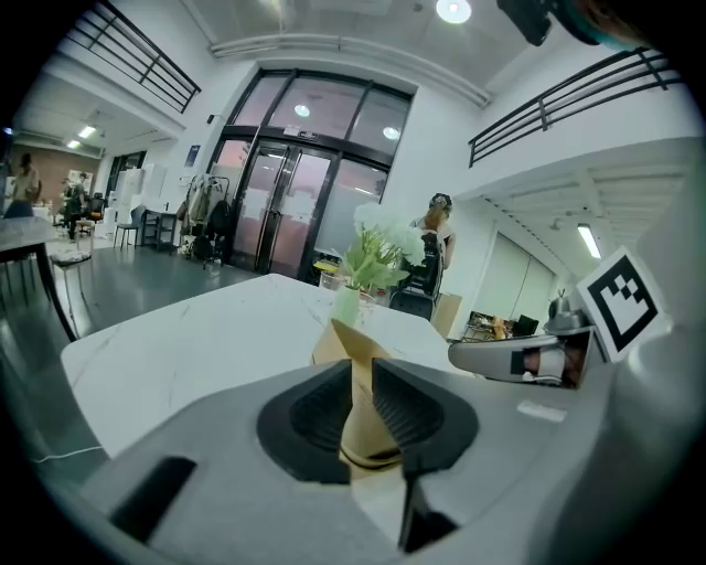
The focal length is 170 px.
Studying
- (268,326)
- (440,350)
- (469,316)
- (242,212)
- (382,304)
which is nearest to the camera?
(268,326)

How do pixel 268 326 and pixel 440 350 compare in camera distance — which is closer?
pixel 268 326

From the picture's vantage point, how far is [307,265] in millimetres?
2871

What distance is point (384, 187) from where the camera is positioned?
2.744 metres

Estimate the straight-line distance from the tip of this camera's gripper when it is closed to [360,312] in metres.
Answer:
0.284

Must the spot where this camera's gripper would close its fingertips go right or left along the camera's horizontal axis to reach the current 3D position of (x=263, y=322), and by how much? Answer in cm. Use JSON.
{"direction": "left", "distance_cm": 21.4}

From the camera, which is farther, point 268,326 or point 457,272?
point 457,272

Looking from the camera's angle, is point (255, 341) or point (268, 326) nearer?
point (255, 341)

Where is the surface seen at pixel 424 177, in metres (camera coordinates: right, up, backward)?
(1.118, 1.748, -2.492)

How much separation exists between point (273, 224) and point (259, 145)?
64.53 inches

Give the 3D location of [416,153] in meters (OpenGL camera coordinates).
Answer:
(1.000, 2.176, -2.414)

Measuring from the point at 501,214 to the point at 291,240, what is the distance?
414.8 centimetres

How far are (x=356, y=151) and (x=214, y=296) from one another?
318.8 cm

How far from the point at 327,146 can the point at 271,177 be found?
113.1 centimetres

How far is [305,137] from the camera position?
7.792 ft

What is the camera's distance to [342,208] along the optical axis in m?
2.794

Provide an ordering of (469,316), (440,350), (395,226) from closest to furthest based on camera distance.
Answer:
(395,226) → (440,350) → (469,316)

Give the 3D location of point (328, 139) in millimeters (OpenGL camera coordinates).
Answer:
(-545, 2485, -2434)

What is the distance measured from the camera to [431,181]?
98.73 inches

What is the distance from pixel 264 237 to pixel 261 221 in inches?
12.03

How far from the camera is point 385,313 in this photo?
0.622 m

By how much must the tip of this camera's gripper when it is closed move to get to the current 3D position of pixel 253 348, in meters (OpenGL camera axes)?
(-0.186, -0.064, -0.133)

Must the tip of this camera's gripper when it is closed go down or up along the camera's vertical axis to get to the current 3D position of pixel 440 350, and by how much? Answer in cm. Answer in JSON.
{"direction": "down", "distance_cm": 15.7}

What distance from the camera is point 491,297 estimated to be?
3114 mm

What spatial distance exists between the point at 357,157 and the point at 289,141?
4.295ft

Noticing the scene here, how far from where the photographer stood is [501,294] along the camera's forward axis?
3135mm

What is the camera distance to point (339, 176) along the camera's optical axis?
269.1 cm
